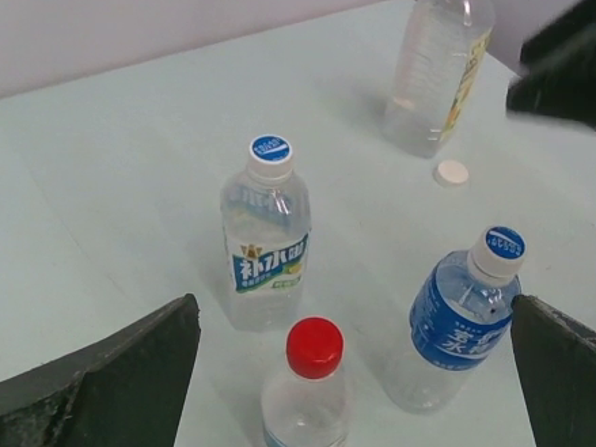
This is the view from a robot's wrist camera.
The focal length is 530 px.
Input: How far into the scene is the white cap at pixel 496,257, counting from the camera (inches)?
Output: approx. 12.2 in
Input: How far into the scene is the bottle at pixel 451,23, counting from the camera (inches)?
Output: approx. 21.4 in
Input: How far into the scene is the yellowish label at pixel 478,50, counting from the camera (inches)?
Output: approx. 22.5 in
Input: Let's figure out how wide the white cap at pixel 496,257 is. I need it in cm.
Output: approx. 2.9 cm
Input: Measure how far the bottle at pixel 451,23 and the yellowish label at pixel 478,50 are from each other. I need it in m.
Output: approx. 0.047 m
